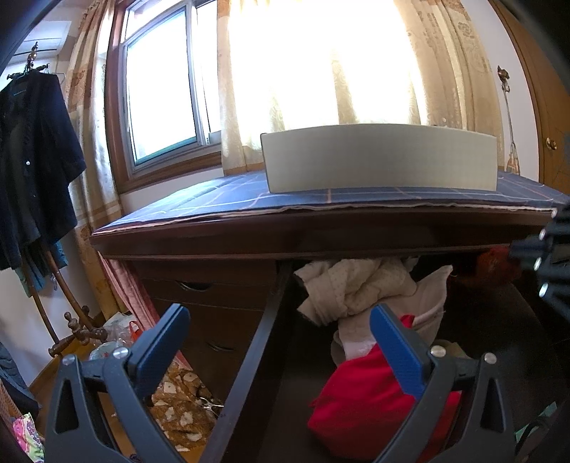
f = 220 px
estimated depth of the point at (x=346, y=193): 238 millimeters.
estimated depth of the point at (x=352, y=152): 250 millimeters.
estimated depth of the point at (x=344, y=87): 562 millimeters.
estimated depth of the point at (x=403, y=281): 215 millimeters.
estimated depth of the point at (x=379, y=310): 99 millimeters.
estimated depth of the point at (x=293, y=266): 247 millimeters.
